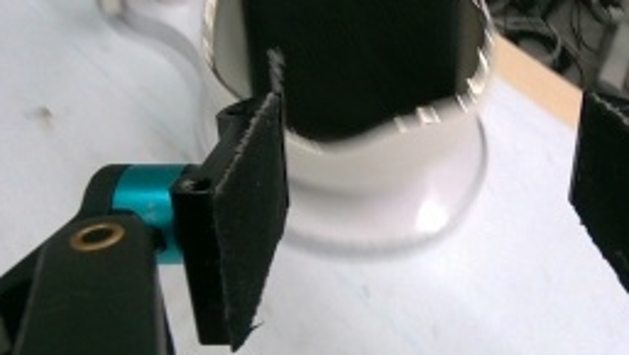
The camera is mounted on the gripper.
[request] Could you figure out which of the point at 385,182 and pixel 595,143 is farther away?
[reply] point at 385,182
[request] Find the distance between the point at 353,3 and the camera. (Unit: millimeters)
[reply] 222
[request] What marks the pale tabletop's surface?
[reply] It has a few faint smudges and stains.
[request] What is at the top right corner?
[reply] It looks like a tangle of dark cables.
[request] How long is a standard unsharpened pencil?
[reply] A standard unsharpened pencil is about 19 centimetres long.
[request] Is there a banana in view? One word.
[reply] No
